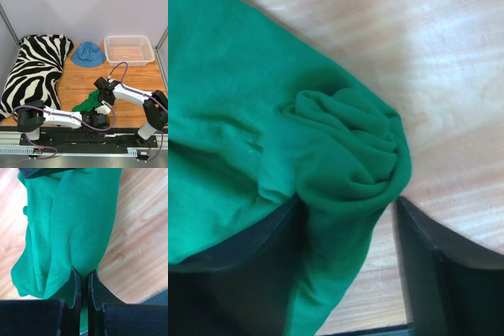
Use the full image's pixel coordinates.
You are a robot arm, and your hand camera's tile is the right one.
Query: State the distance between the gripper fingertips and the t-shirt @ (350, 150).
Result: 32 mm
